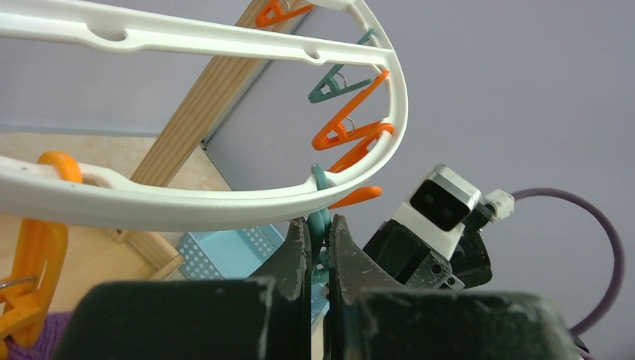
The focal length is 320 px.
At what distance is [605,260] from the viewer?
60.2 centimetres

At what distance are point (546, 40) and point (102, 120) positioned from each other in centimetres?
91.1

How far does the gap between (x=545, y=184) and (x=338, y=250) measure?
0.685 meters

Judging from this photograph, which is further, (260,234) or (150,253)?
(260,234)

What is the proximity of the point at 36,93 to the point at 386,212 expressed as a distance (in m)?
0.723

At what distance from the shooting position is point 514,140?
0.643 meters

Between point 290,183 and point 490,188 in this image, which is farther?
point 290,183

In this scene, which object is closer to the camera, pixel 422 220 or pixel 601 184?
pixel 422 220

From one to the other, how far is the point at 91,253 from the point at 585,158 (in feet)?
2.842

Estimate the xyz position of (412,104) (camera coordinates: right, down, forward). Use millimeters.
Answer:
(202, -168, 721)

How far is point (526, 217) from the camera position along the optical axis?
650 millimetres

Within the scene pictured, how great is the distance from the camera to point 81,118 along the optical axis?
0.652 metres

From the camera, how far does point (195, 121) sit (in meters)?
0.430

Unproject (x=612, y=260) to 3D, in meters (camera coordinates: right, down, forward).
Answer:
(0.542, 0.151, 0.598)

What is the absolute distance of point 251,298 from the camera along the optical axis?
3.3 centimetres

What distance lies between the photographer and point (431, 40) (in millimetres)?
686

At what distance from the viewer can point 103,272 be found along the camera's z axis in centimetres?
48.5
